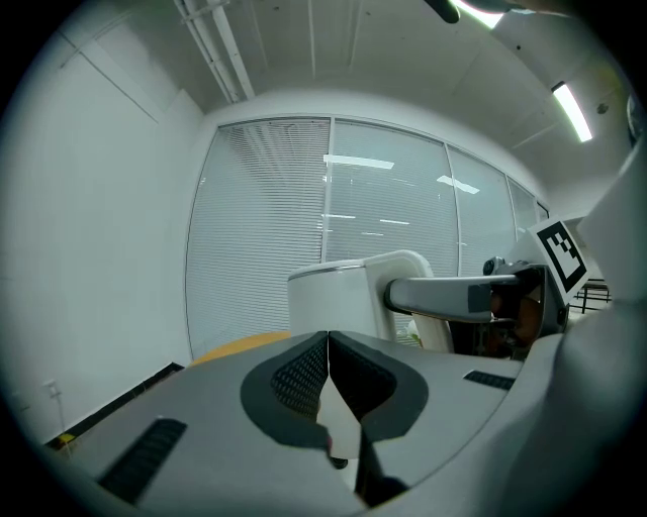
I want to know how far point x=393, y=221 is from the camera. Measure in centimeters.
101.7 cm
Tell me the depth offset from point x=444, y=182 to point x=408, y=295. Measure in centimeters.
-95.8 cm
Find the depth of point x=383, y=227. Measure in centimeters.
101.1 cm
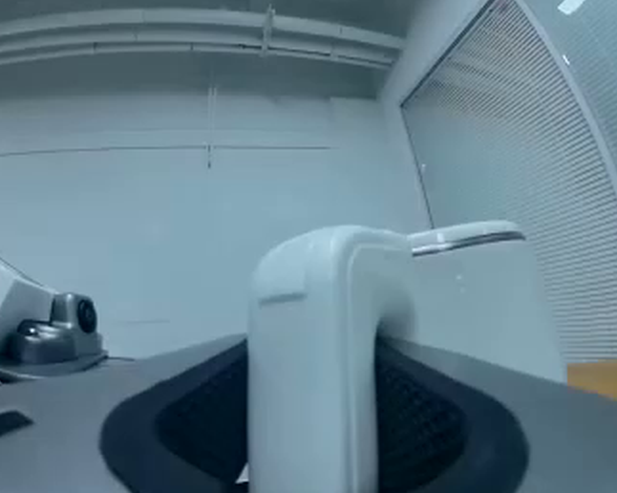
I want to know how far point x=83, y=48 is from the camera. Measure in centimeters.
135.1 cm
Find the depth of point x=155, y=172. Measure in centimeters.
170.0 cm
